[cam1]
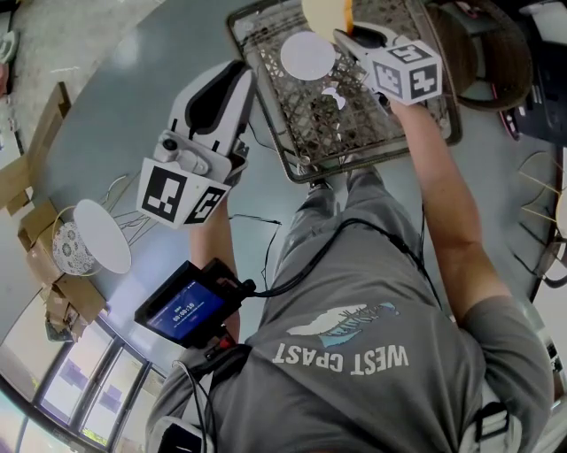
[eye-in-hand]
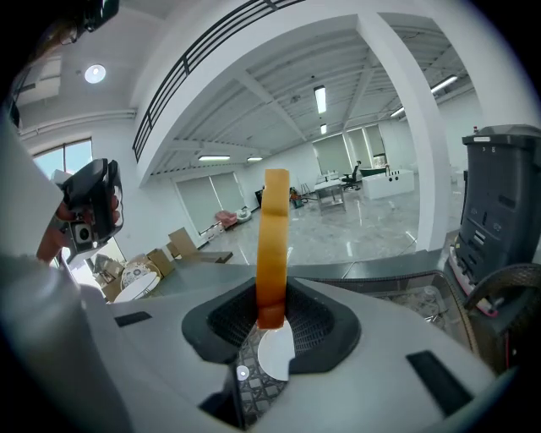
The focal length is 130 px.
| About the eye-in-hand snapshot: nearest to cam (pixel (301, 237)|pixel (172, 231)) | pixel (301, 237) |
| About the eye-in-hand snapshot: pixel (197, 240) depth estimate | 4.22 m |
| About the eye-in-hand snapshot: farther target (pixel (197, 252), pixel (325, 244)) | pixel (197, 252) |
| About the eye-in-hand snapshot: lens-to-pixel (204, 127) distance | 2.20 m |
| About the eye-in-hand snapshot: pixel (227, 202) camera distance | 5.99 m |
